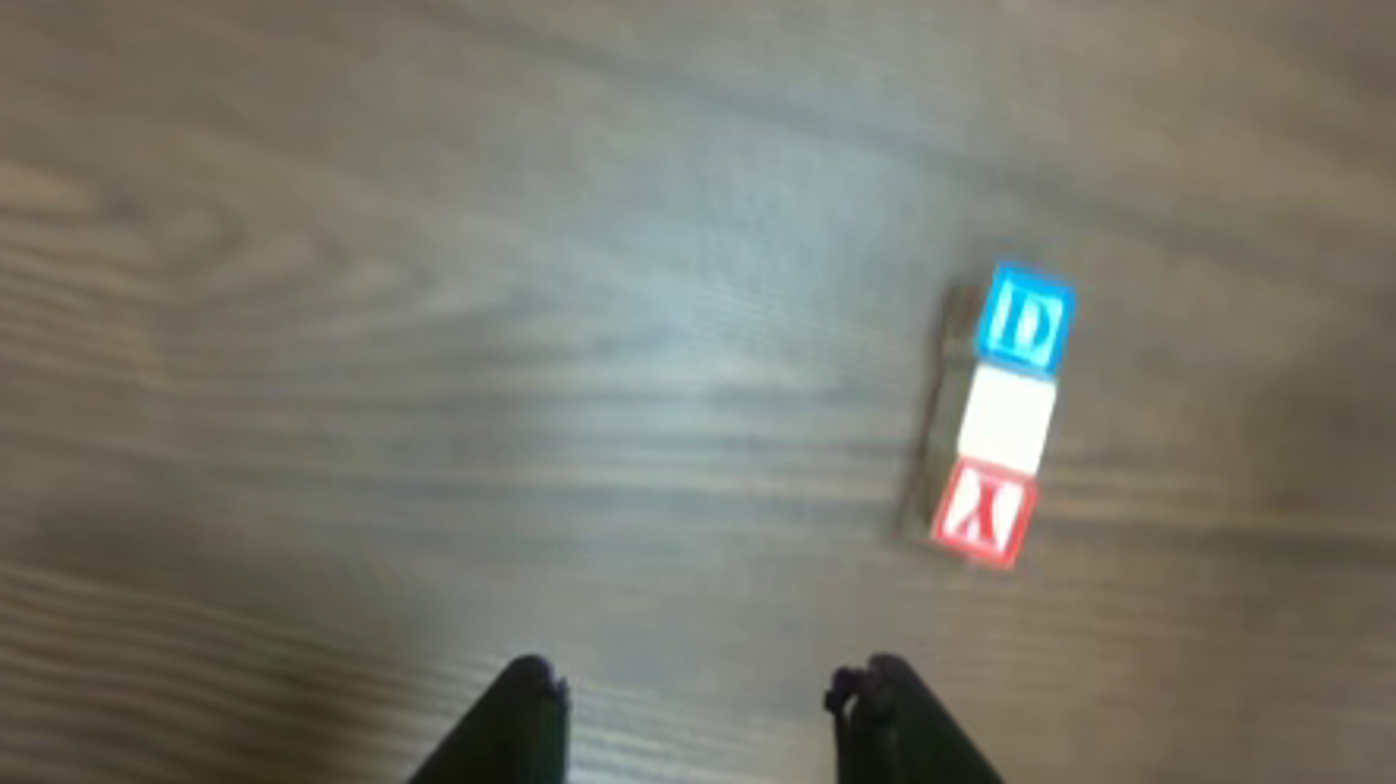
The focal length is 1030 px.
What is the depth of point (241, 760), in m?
0.33
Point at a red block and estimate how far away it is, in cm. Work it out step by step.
Position in the image: (987, 502)
Edge pixels: (970, 558), (996, 468)
Size in the image = √((996 − 970)² + (558 − 468)²) = 94 px
True size ≈ 3.1 cm
Distance from the camera = focal length × true size / size in the image = 1030 × 3.1 / 94 = 34.0 cm
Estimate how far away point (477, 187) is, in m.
0.35
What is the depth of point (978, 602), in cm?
36.9
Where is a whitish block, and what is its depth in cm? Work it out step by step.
Position in the image: (1009, 407)
Edge pixels: (995, 463), (1017, 377)
Size in the image = √((1017 − 995)² + (463 − 377)²) = 89 px
True size ≈ 2.9 cm
Distance from the camera = focal length × true size / size in the image = 1030 × 2.9 / 89 = 33.6 cm
